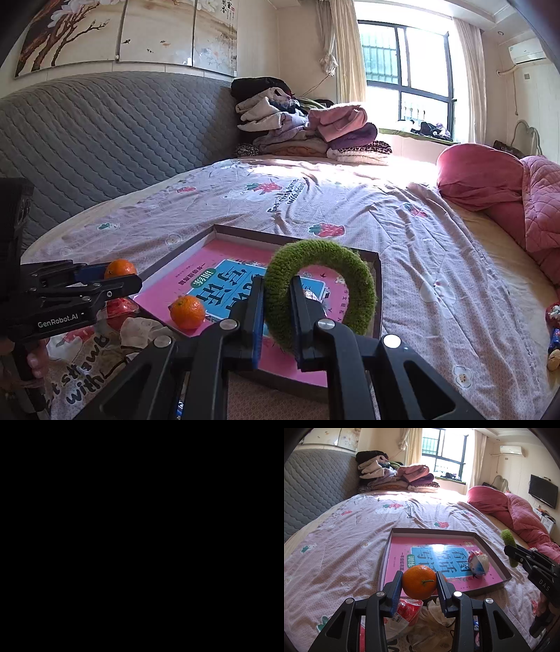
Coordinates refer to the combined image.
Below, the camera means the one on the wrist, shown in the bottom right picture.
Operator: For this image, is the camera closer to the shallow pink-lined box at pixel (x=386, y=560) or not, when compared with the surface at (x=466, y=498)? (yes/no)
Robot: yes
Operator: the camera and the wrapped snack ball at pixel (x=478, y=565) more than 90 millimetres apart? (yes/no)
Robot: yes
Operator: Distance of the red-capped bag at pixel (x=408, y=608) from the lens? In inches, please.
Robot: about 4.6 inches
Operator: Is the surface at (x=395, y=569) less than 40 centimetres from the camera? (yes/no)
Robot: yes
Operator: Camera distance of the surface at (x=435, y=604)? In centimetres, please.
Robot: about 13.3 centimetres
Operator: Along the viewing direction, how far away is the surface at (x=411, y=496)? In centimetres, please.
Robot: about 73.3 centimetres
